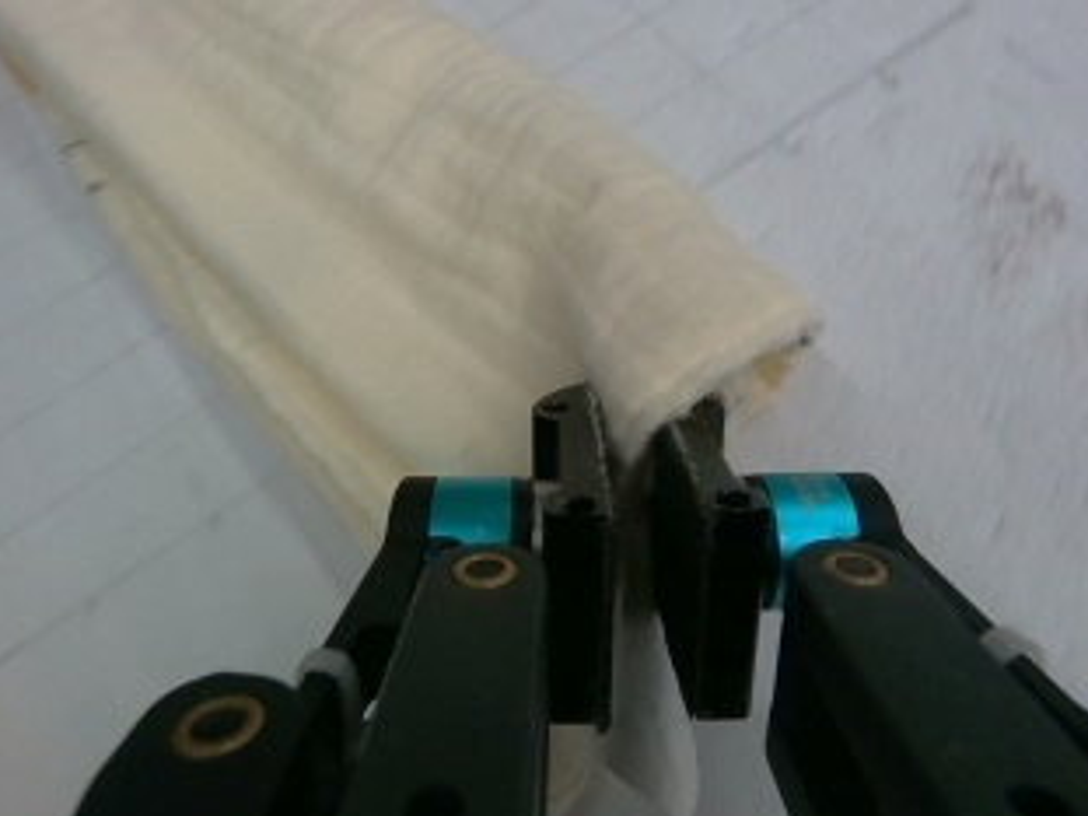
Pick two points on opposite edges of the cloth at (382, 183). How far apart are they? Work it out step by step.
Physical size ~ 8.4 cm
Edge pixels: (197, 348), (516, 64)
Size in pixels = sqrt((516 - 197)**2 + (348 - 64)**2) = 427 px
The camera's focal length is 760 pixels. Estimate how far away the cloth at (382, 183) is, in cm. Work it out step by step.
Depth = focal length * physical size / size in pixels = 760 * 8.4 / 427 = 15.0 cm
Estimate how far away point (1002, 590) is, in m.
0.10
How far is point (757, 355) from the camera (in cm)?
10.2
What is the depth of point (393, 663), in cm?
5.9
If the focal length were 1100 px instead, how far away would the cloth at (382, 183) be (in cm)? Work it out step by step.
Depth = focal length * physical size / size in pixels = 1100 * 8.4 / 427 = 21.6 cm
